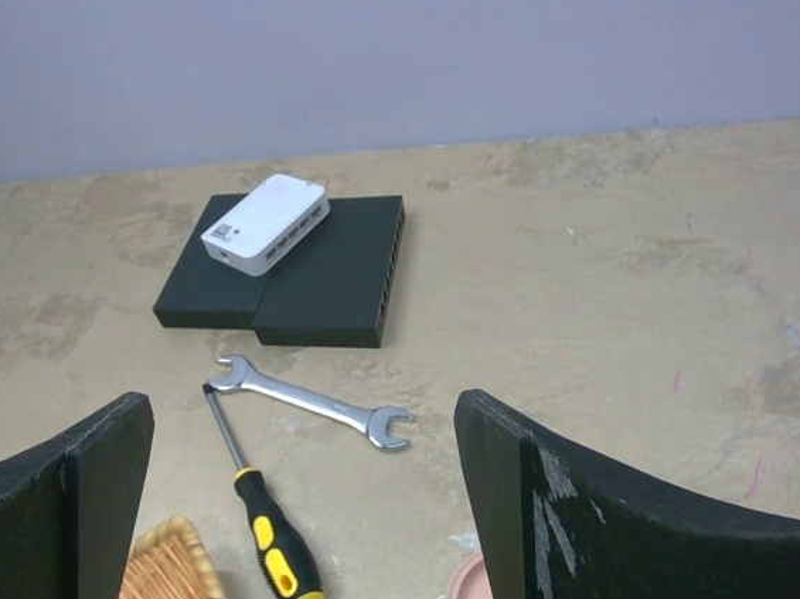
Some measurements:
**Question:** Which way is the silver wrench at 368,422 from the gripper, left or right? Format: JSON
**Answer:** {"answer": "right"}

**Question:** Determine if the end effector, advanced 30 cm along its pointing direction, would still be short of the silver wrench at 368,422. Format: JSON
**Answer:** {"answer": false}

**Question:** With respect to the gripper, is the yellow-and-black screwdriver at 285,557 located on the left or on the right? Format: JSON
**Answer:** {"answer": "left"}

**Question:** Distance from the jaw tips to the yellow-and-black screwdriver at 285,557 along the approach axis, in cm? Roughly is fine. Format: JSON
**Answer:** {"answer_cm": 6}

